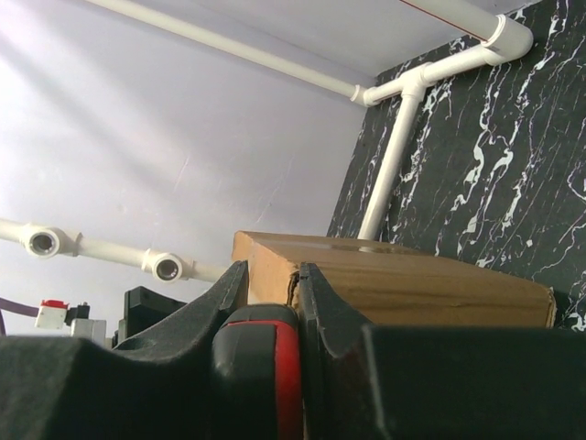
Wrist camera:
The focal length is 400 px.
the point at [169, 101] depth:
0.784 meters
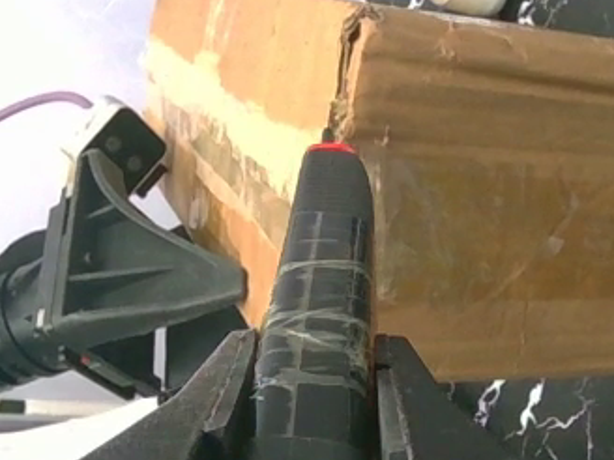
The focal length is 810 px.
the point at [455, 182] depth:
0.269 meters
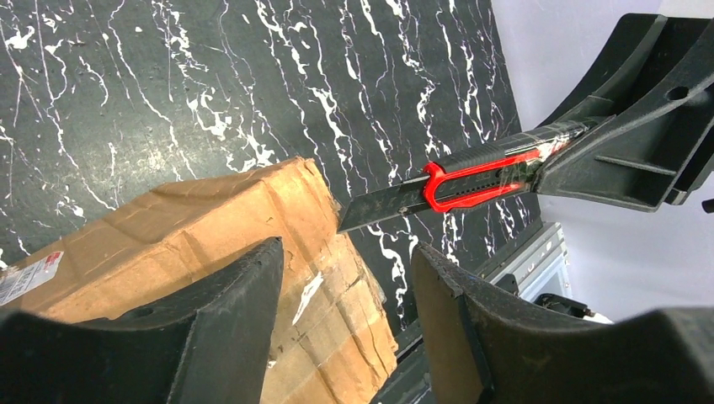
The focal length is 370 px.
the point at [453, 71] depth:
0.556 meters
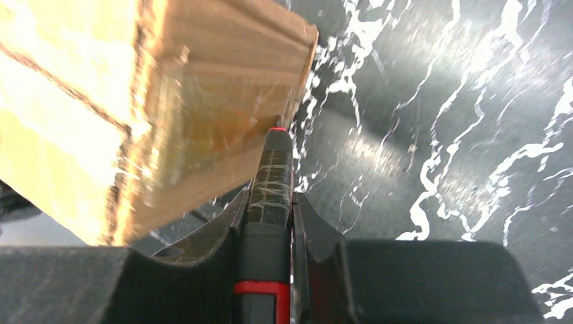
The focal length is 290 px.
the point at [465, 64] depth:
0.229 meters
